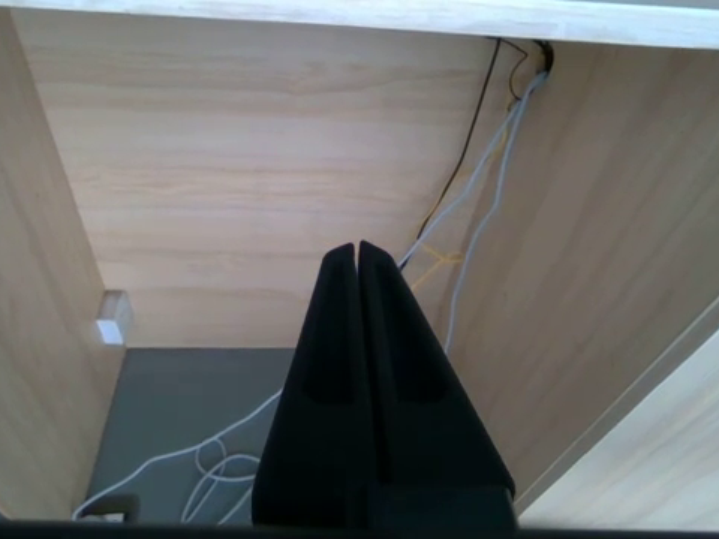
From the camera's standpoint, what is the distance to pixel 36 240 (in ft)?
2.246

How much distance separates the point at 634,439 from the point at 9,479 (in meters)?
0.784

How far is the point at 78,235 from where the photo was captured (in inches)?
32.14

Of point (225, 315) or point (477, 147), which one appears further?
point (225, 315)

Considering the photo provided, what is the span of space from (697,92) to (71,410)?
94.1cm

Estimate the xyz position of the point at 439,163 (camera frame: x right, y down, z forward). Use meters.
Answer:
(0.129, -0.172, 0.843)

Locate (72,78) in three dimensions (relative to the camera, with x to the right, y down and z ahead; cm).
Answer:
(-39.8, -26.5, 67.0)

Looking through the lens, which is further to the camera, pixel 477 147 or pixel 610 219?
pixel 477 147

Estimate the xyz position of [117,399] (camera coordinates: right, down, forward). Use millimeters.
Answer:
(-504, 270, 1000)

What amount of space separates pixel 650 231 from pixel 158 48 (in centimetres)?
63.1

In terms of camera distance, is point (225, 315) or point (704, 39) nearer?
point (704, 39)

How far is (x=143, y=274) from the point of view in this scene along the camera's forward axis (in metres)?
0.938

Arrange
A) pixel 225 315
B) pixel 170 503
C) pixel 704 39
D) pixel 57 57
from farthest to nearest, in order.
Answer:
pixel 225 315 > pixel 170 503 > pixel 57 57 > pixel 704 39

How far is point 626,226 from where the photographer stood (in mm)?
553

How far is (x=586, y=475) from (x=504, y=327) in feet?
0.760

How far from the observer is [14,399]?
0.635 meters

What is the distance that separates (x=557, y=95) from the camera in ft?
2.225

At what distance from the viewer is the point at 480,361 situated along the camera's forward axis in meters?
0.871

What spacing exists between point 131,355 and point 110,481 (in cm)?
26.6

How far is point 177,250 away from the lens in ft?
2.972

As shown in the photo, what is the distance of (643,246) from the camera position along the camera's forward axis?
0.532 meters

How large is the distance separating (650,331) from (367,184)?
0.479m

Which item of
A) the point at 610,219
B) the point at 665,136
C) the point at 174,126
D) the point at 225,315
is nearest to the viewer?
the point at 665,136
